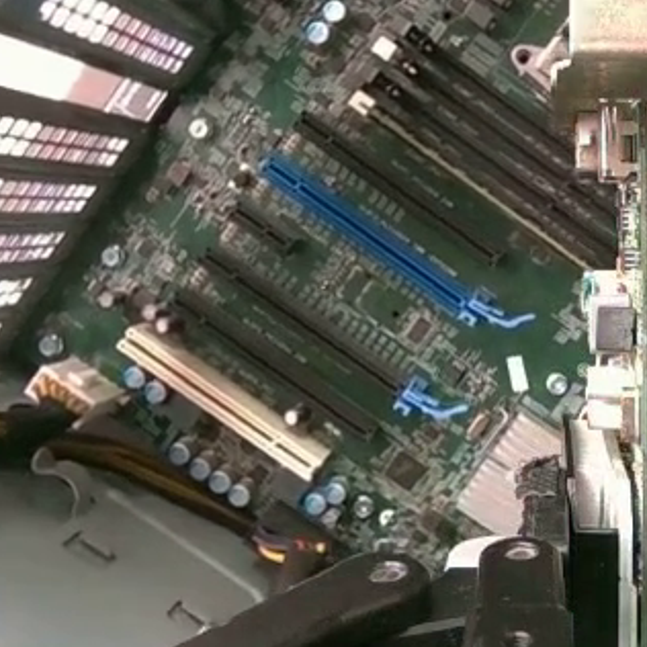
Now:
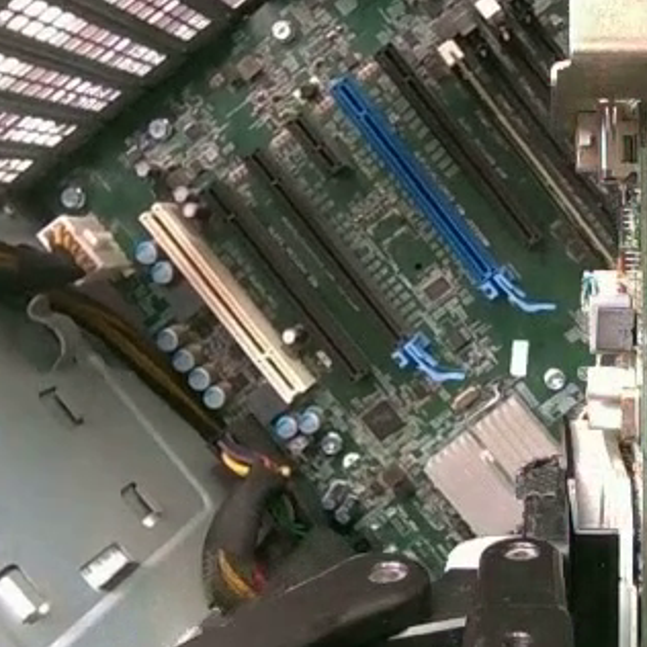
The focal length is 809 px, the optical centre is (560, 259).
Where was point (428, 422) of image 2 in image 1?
[449, 460]
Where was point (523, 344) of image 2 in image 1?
[517, 360]
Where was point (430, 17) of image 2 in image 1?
[336, 73]
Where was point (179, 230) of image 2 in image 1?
[158, 347]
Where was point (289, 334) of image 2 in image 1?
[291, 415]
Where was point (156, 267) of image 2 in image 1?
[147, 388]
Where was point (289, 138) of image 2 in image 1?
[236, 228]
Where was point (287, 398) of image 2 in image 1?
[307, 476]
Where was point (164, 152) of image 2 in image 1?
[124, 277]
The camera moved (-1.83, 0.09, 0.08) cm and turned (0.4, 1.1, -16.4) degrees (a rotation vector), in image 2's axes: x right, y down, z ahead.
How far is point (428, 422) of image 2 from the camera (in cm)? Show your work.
In image 1: (449, 460)
Lens distortion: small
Corrected for the turn = (449, 460) rotated by (-0.4, -1.1, 16.4) degrees = (380, 425)
Disparity in x = 380 - 428 = -48 px
Pixels from centre = 380 - 560 = -180 px
Depth = (focal length * move right - pixels from centre * move ahead) / disparity = (809 * (-1.83) - (-180) * 0.08) / (-48) = (-1480.47 - (-14.4)) / (-48) = -1466.07 / (-48) = 30.5 cm
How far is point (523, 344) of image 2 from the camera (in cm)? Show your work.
In image 1: (517, 360)
Lens distortion: small
Corrected for the turn = (517, 360) rotated by (-0.4, -1.1, 16.4) degrees = (474, 347)
Disparity in x = 474 - 523 = -49 px
Pixels from centre = 474 - 560 = -86 px
Depth = (focal length * move right - pixels from centre * move ahead) / disparity = (809 * (-1.83) - (-86) * 0.08) / (-49) = (-1480.47 - (-6.88)) / (-49) = -1473.59 / (-49) = 30.1 cm
